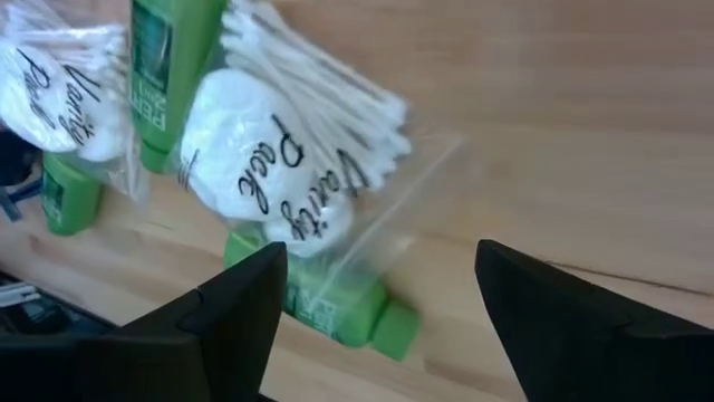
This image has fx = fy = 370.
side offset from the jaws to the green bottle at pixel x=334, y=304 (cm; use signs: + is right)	-2.0
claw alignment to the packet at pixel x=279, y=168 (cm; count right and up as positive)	-3.9, +1.8
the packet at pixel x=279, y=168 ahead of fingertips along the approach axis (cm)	3.9
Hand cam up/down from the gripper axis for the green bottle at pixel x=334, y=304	down
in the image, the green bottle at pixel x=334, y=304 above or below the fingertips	below
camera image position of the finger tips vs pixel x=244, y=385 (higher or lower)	higher
